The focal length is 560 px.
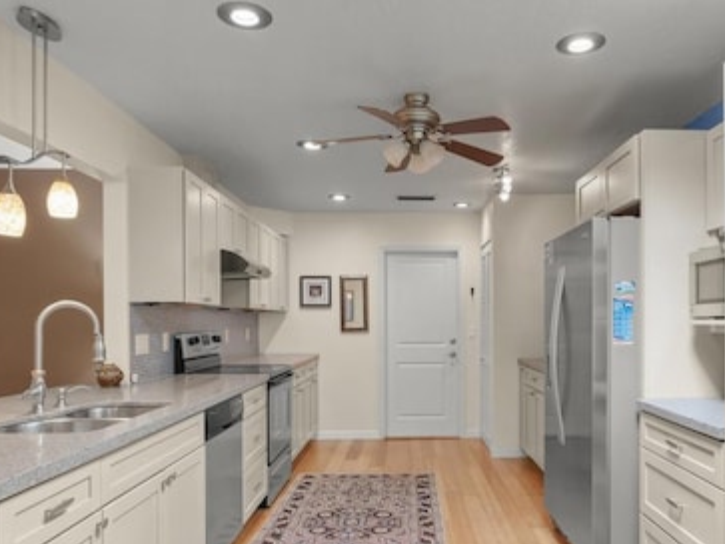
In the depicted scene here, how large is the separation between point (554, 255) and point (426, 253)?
117 inches

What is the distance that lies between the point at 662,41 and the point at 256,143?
2.45m

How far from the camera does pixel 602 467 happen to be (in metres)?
2.47

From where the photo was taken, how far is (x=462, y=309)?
6.00 meters

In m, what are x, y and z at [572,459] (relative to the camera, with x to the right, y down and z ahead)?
(1.13, 1.00, 2.80)

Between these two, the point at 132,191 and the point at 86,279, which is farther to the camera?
the point at 86,279

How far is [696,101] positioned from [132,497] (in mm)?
3203

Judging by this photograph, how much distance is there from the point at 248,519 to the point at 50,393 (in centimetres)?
137

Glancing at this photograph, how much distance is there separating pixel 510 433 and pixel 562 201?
7.33 feet

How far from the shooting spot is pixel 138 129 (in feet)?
11.5

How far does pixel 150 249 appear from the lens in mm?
3357

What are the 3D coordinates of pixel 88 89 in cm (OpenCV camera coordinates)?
(-131, -88, 297)

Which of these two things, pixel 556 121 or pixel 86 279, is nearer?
pixel 556 121

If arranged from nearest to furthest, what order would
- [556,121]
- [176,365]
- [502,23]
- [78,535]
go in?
[78,535]
[502,23]
[556,121]
[176,365]

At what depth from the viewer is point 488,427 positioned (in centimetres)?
526

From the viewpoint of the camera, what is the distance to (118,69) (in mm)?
2756

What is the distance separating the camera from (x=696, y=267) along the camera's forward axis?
2.38 metres

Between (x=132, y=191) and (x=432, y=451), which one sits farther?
(x=432, y=451)

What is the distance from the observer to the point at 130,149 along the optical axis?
342cm

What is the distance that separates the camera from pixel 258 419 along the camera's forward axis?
368cm

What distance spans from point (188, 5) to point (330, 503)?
3.11 m

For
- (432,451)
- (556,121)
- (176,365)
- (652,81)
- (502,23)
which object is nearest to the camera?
(502,23)

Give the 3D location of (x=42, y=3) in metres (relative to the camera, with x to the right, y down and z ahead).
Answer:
(-1.12, -0.94, 2.20)
